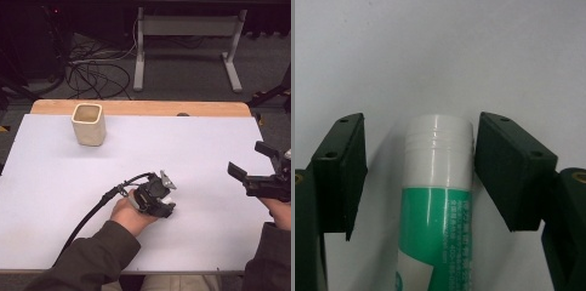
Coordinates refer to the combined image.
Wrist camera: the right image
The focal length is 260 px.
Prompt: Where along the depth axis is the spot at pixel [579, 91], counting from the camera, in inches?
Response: 5.1 inches.

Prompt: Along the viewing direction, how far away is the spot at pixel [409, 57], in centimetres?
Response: 12.8 centimetres.

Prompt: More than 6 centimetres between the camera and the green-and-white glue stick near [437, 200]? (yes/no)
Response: Yes.

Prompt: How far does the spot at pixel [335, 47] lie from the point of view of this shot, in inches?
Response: 5.0 inches.

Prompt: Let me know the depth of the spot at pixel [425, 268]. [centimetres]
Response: 8.1 centimetres.

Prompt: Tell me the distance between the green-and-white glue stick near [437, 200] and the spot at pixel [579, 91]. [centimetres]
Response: 8.7 centimetres.

